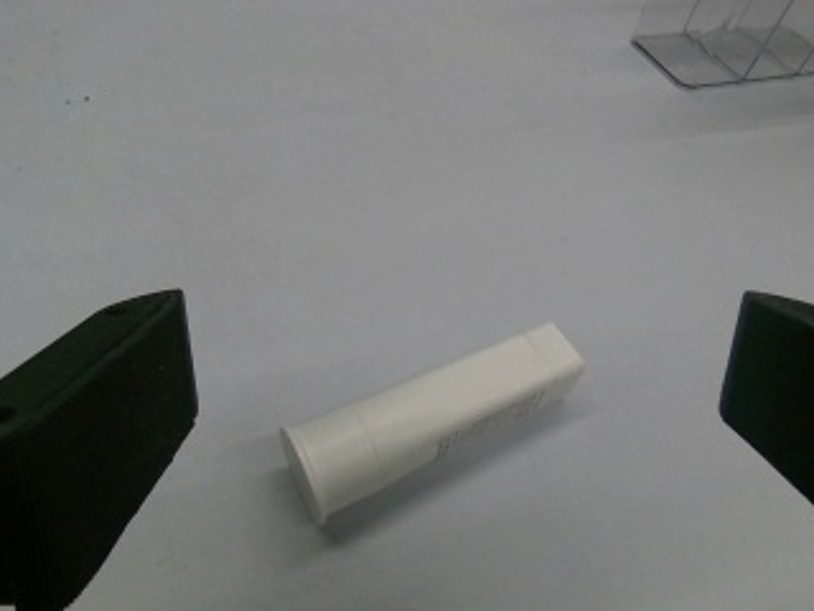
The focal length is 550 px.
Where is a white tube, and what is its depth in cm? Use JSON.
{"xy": [365, 444], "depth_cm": 14.3}
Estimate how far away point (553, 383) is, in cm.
16.6
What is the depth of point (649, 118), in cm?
29.3
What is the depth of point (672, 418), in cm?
18.3
